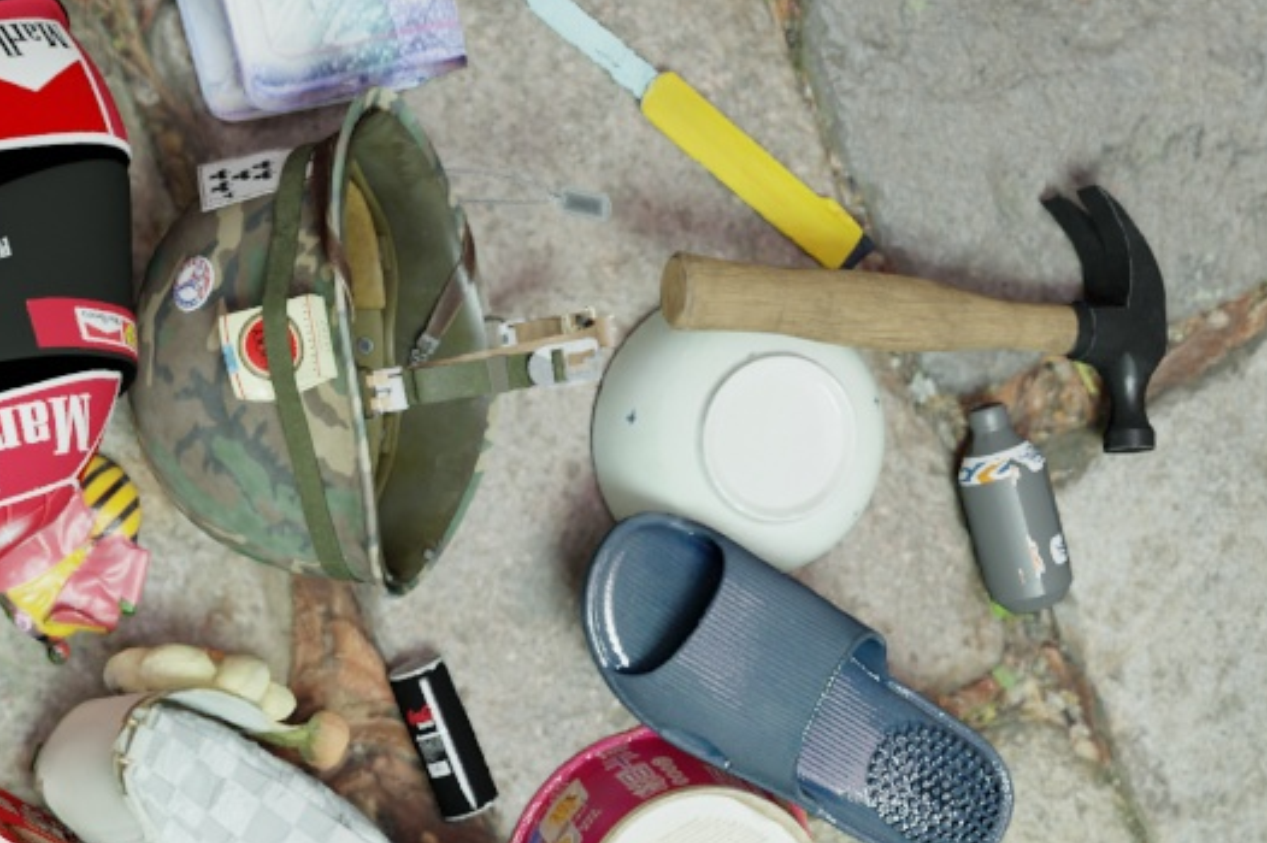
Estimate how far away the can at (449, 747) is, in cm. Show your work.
Endpoints: (411, 656), (476, 816)
True size ≈ 8.8 cm
Apparent size = √((476 − 411)² + (816 − 656)²) = 173 px
Focal length ≈ 2210 px
Distance from the camera = focal length × true size / apparent size = 2210 × 8.8 / 173 = 112.4 cm
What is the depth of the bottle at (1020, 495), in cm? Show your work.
Endpoints: (983, 404), (1035, 612)
True size ≈ 11.3 cm
Apparent size = √((1035 − 983)² + (612 − 404)²) = 214 px
Distance from the camera = focal length × true size / apparent size = 2210 × 11.3 / 214 = 116.7 cm
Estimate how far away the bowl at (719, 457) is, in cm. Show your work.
Endpoints: (597, 391), (879, 478)
True size ≈ 15.0 cm
Apparent size = √((879 − 597)² + (478 − 391)²) = 295 px
Distance from the camera = focal length × true size / apparent size = 2210 × 15.0 / 295 = 112.4 cm
